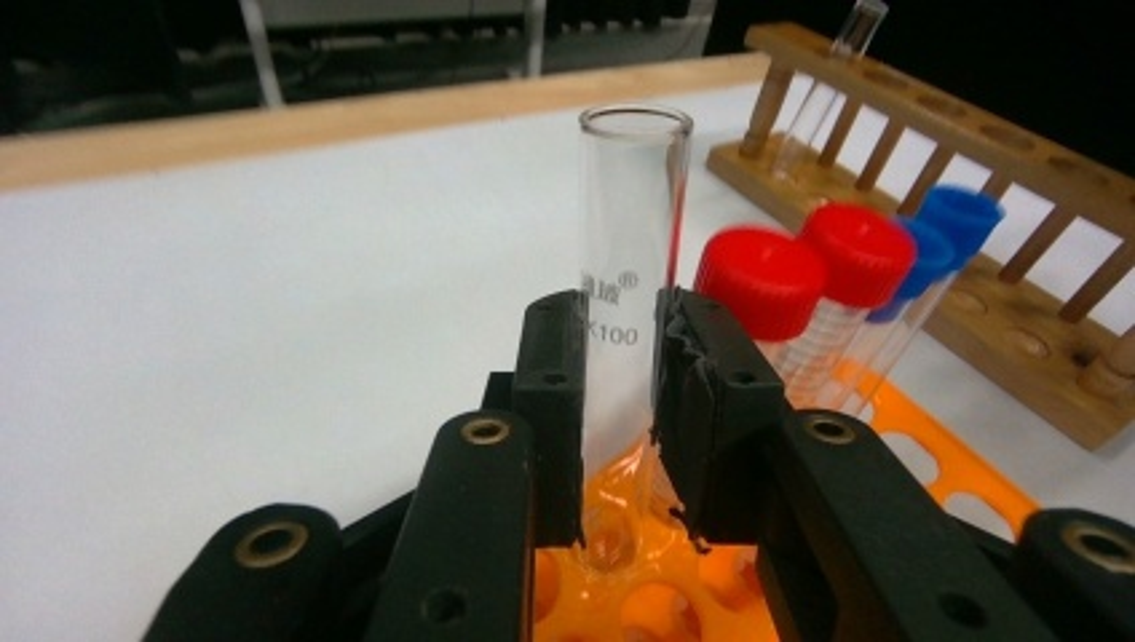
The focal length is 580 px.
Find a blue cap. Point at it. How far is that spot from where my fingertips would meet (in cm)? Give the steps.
Where the fingertips would meet: at (620, 355), depth ≈ 11.2 cm
Blue cap: at (959, 209), depth ≈ 12.9 cm
Forward = object depth − fingertip depth = 12.9 − 11.2 = 1.7 cm
Right of the fingertips ≈ 7.7 cm
Down from the fingertips ≈ -3.2 cm
Straight-line distance = √(forward² + right² + down²) = √(1.7² + 7.7² + (-3.2)²) = 8.5 cm
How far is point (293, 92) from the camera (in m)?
1.668
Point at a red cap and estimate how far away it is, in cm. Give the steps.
Location: (761, 274)
Opposite edges: (704, 254), (812, 308)
Apparent span = √((812 − 704)² + (308 − 254)²) = 121 px
Real span ≈ 1.9 cm
Distance = focal length × real span / apparent span = 580 × 1.9 / 121 = 9.1 cm
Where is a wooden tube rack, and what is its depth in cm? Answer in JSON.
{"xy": [1026, 335], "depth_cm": 26.1}
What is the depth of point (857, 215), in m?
0.112
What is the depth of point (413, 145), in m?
0.349
